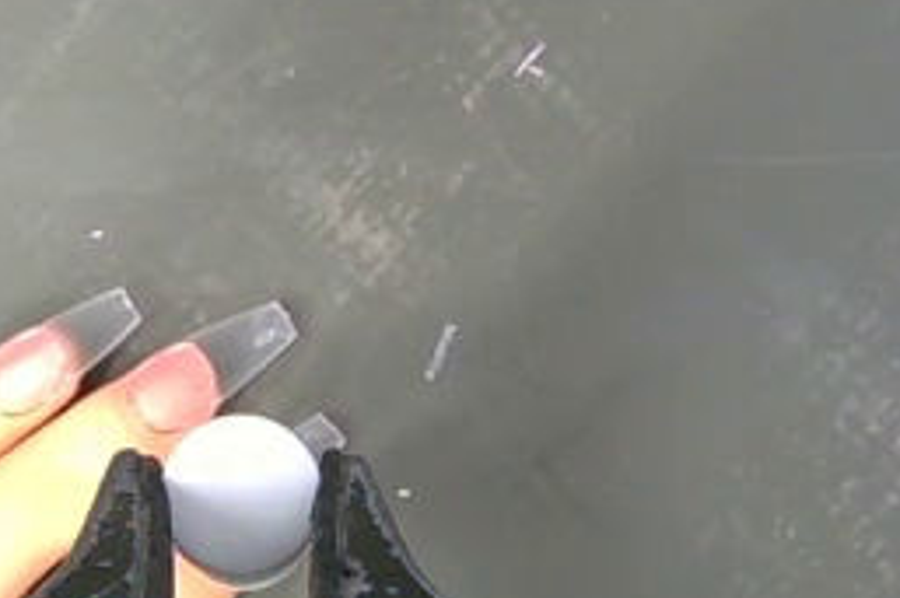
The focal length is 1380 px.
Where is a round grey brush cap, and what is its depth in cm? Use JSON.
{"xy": [243, 477], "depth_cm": 12.9}
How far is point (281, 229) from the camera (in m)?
0.181
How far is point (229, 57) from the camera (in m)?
0.180
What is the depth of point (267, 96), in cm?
17.9
